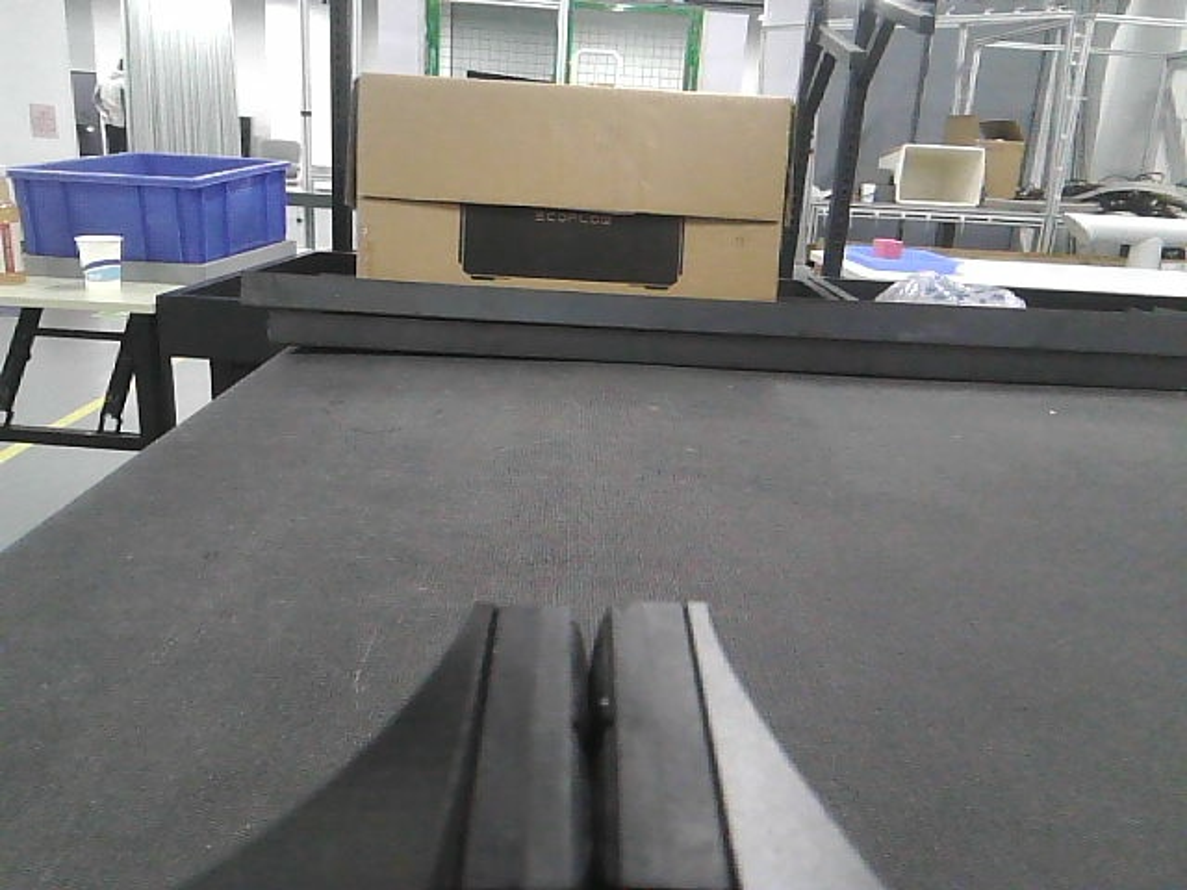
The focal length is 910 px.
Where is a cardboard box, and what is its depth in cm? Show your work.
Pixel: (574, 184)
Opposite edges: (361, 175), (781, 202)
Size in pixels = √((781 - 361)² + (202 - 175)²) = 421 px
Real size ≈ 44.0 cm
Distance from the camera = focal length × real size / size in pixels = 910 × 44.0 / 421 = 95.1 cm
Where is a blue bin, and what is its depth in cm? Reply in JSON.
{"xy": [153, 204], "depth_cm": 144.0}
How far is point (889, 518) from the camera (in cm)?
60.4
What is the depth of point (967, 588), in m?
0.512
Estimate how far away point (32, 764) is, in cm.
33.9
